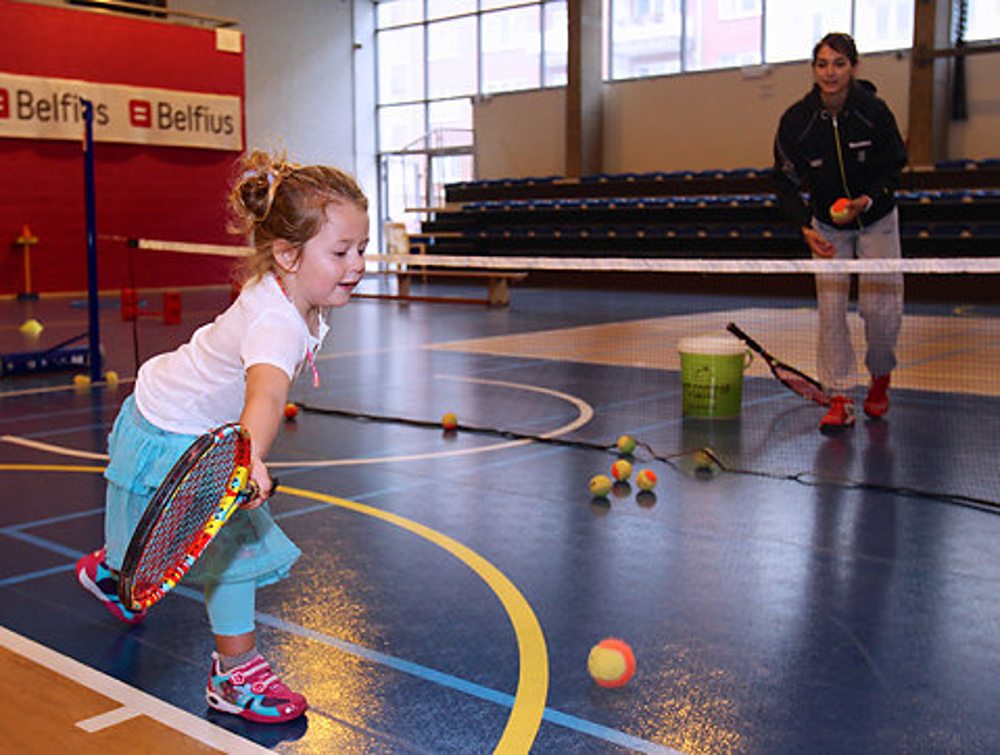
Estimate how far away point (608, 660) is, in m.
2.488
